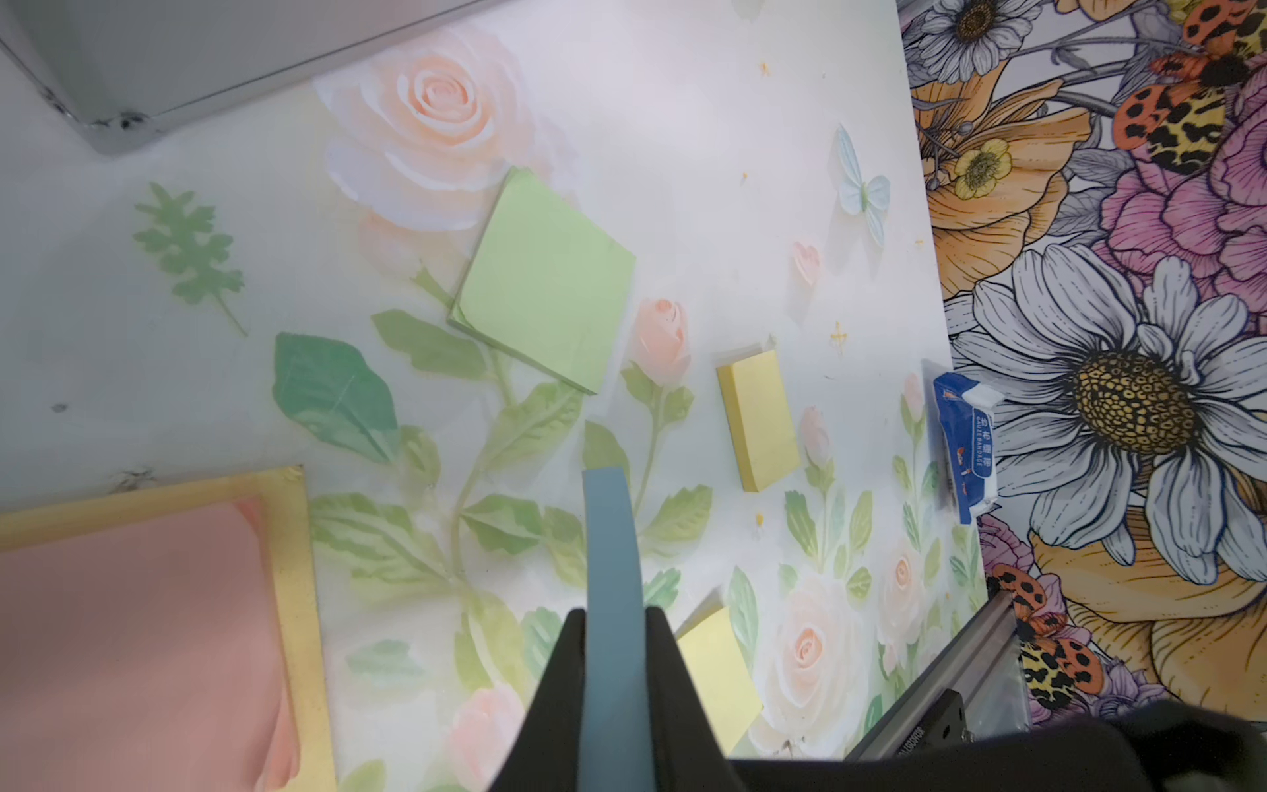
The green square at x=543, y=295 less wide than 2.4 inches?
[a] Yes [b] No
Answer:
[b] No
